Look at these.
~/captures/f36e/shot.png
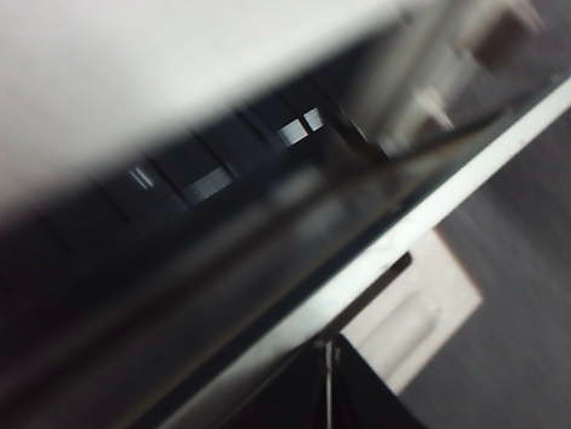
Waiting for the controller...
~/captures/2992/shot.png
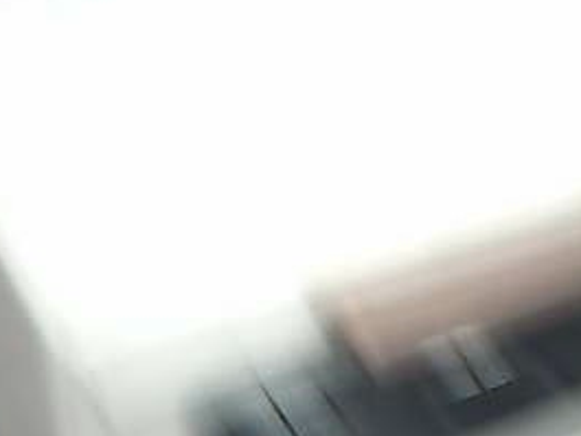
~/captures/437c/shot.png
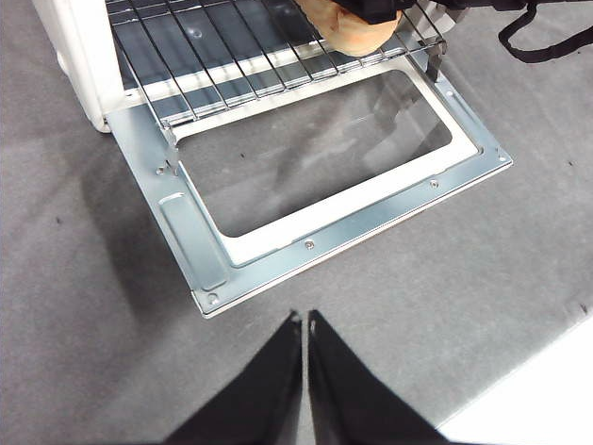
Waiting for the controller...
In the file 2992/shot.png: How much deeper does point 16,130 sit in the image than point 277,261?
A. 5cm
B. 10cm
A
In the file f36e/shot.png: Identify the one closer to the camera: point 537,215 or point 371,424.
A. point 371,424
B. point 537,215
A
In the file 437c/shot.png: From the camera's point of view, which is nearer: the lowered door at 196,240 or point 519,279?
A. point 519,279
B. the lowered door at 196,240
B
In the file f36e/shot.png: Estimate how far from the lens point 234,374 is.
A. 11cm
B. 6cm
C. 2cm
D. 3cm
A
